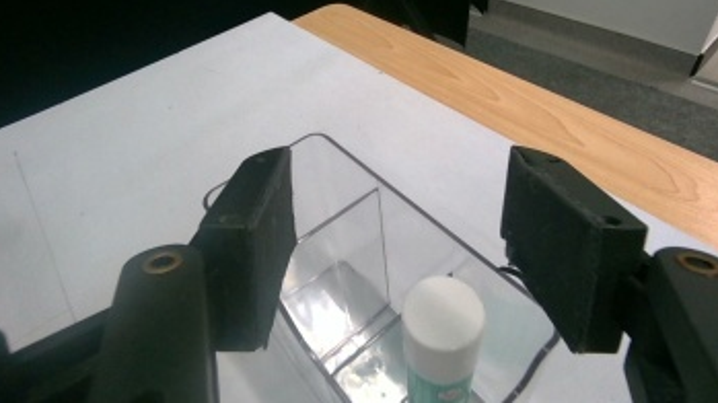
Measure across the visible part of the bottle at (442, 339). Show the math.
Actual size ≈ 2.4 cm
Edge pixels: (404, 339), (482, 339)
Apparent size = 482 − 404 = 78 px
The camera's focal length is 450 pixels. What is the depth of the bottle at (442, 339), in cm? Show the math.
Distance from the camera = focal length × actual size ÷ apparent size = 450 × 2.4 ÷ 78 = 13.8 cm
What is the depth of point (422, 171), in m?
0.322
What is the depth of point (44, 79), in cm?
71.5
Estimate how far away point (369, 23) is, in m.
0.529
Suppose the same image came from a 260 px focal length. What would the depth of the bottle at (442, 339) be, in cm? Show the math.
Distance from the camera = focal length × actual size ÷ apparent size = 260 × 2.4 ÷ 78 = 8.0 cm
